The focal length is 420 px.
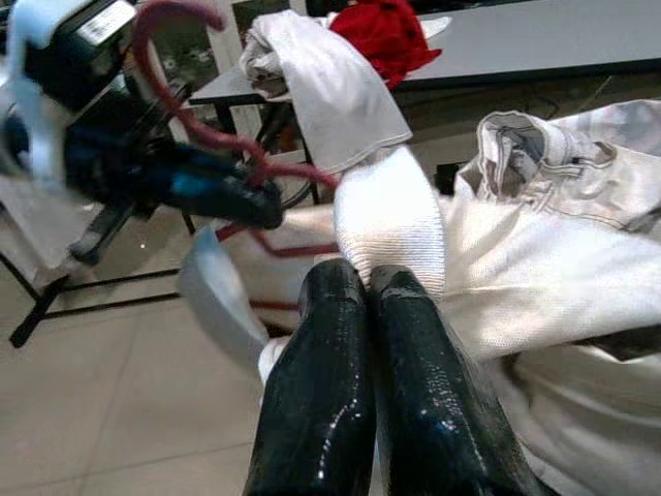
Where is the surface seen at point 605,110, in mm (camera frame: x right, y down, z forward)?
(373, -184, 557)

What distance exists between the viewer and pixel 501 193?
522 millimetres

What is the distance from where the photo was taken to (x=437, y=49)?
38.03 inches

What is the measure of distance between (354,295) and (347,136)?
0.85 m

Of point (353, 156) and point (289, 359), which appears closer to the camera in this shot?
point (289, 359)

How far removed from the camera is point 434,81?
2.862ft

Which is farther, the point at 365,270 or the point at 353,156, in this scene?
the point at 353,156

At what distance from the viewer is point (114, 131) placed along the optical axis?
197 mm

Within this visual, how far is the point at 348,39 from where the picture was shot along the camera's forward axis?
90.5 cm

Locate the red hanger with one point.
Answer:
[181,114]

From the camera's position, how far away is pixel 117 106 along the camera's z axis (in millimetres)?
204

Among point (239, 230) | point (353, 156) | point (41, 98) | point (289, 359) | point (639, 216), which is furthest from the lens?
point (353, 156)

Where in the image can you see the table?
(536, 40)

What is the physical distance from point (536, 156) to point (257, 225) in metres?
0.45

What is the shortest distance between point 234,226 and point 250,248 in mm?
17

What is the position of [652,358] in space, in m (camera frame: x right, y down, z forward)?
(0.203, 0.071, 0.261)

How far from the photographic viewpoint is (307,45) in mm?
881

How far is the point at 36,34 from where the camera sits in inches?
6.15

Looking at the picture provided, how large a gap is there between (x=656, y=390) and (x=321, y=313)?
0.32m
